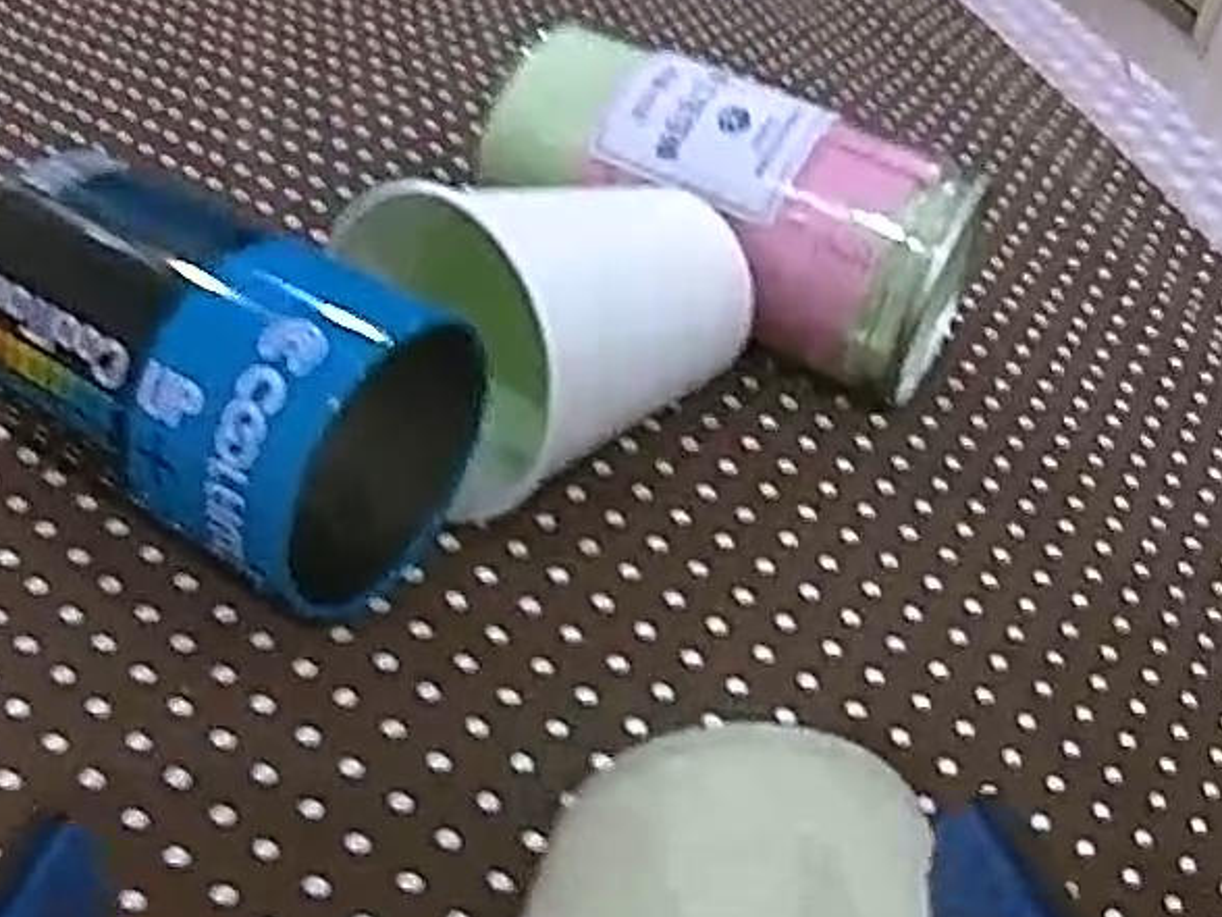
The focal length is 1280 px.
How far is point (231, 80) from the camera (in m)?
0.450
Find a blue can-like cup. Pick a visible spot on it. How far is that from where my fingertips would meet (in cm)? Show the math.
Where the fingertips would meet: pixel (508, 822), depth ≈ 13.1 cm
Blue can-like cup: pixel (262, 394), depth ≈ 22.6 cm
Ahead = object depth - fingertip depth = 22.6 - 13.1 = 9.5 cm
Right of the fingertips ≈ -4.4 cm
Down from the fingertips ≈ -5.2 cm
Distance = √(ahead² + right² + down²) = √(9.5² + (-4.4)² + (-5.2)²) = 11.7 cm
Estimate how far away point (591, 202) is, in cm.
28.1
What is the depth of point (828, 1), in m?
0.594
